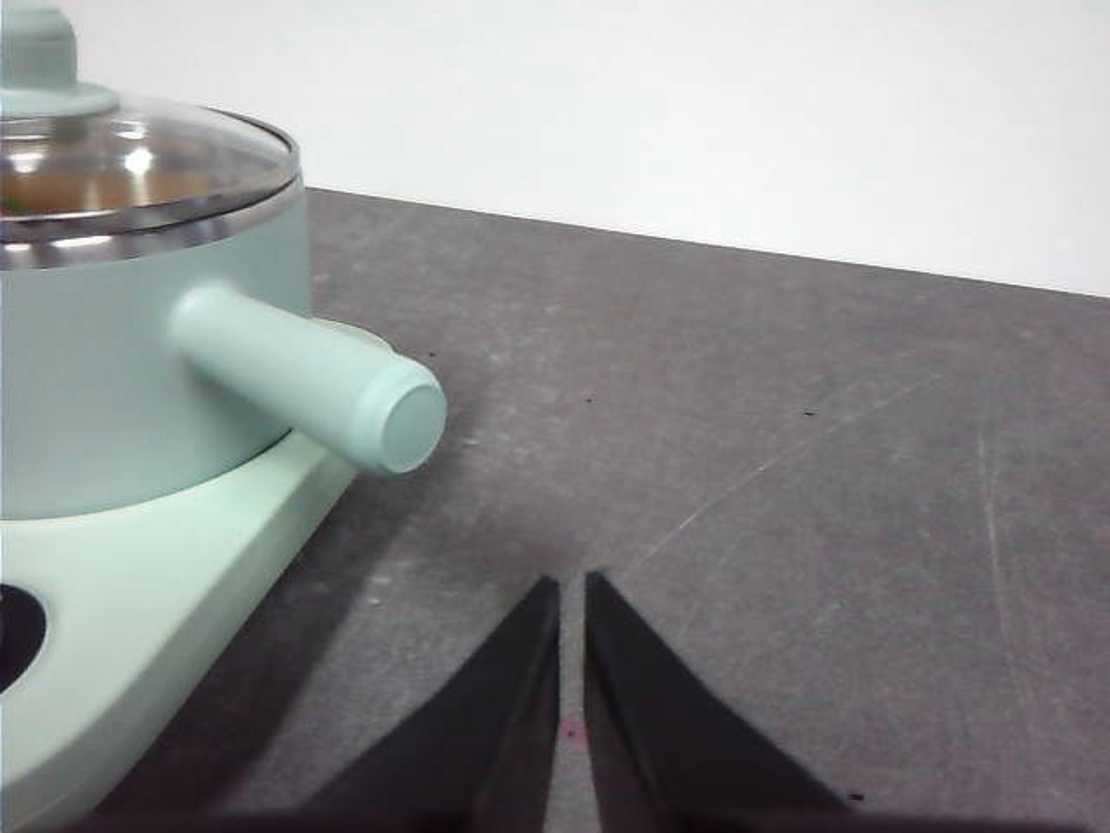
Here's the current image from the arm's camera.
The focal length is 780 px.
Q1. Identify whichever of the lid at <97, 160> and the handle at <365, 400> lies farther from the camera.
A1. the lid

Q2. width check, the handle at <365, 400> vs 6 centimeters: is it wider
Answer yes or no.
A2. no

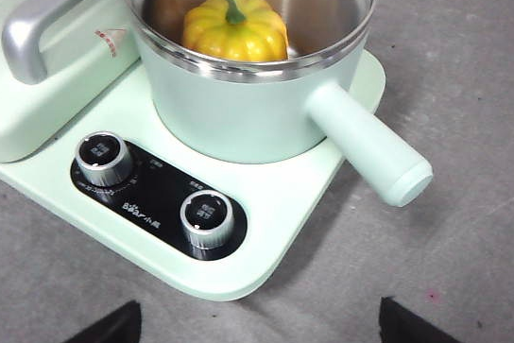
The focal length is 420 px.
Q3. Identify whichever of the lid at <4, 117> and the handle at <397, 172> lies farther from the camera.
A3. the lid

